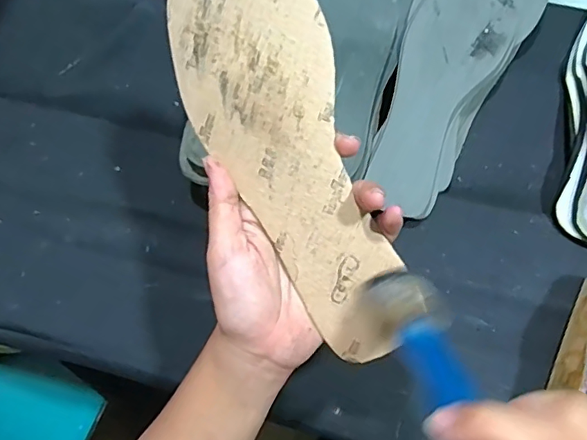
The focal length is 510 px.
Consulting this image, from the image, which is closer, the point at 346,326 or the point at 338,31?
the point at 346,326

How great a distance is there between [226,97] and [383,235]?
111 millimetres

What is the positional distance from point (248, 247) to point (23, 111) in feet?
1.224

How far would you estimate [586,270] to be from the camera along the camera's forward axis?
0.416 m

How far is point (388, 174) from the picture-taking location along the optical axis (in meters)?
0.442

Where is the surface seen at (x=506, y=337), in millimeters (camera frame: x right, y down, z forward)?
(179, 99, 410)

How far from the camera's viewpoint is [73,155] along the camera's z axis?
50.3 cm

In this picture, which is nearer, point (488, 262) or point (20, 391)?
point (488, 262)

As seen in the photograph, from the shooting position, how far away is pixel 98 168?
494 millimetres

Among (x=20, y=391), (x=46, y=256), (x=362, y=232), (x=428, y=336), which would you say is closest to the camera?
(x=362, y=232)

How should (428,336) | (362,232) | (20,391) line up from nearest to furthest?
(362,232) → (428,336) → (20,391)

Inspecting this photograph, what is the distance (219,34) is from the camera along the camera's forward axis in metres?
0.273

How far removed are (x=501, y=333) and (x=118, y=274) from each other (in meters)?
0.332

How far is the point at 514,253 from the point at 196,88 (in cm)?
30.6

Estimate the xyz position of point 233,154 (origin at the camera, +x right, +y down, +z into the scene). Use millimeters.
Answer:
(-31, -35, 276)

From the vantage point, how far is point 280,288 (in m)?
0.277

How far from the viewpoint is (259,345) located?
0.272 meters

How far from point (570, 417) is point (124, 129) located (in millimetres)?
457

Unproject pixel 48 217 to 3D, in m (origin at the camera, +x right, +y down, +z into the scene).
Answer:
(-0.221, -0.001, 0.481)

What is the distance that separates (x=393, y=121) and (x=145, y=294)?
0.874 feet

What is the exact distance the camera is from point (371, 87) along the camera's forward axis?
1.397 ft

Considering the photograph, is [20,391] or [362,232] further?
[20,391]

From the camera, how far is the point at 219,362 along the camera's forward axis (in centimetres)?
28.0
